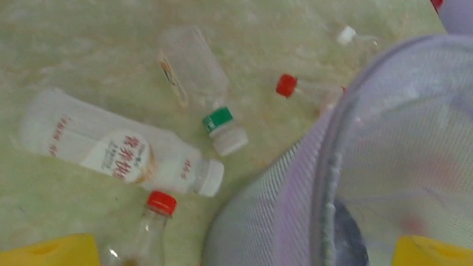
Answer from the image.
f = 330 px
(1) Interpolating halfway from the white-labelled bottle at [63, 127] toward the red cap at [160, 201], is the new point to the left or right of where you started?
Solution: right
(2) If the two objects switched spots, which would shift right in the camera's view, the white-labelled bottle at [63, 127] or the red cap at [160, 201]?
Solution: the white-labelled bottle
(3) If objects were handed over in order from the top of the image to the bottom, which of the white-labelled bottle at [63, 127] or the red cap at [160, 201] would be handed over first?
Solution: the white-labelled bottle
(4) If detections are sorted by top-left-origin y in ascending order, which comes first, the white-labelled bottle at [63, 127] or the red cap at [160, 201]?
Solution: the white-labelled bottle
